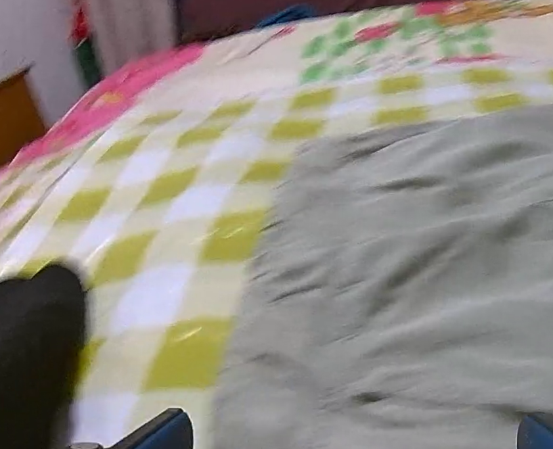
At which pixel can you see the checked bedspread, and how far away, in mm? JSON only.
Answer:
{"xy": [135, 207], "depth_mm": 460}

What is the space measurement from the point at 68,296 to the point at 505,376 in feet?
0.92

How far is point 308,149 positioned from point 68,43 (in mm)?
2351

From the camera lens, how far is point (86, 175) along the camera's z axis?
1.859ft

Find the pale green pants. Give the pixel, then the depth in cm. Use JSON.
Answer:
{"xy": [520, 262], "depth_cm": 25.8}

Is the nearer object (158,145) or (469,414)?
(469,414)

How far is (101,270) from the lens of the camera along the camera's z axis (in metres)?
0.39

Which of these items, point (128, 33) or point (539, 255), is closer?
point (539, 255)

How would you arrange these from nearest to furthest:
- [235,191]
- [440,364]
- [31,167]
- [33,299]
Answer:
1. [440,364]
2. [33,299]
3. [235,191]
4. [31,167]

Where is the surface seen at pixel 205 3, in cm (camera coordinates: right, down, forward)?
(-36.0, -104.6, 220.2)

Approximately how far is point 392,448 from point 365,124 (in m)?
0.38

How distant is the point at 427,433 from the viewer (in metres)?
0.18

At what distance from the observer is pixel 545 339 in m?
0.20

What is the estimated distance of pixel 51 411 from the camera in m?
0.24

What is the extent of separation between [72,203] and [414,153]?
36.0 centimetres

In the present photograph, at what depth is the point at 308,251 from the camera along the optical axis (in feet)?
0.96

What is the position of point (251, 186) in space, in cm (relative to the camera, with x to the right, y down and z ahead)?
(-2.1, -3.2, 42.1)

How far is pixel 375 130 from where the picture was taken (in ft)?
1.48

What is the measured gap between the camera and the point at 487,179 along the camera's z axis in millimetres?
329
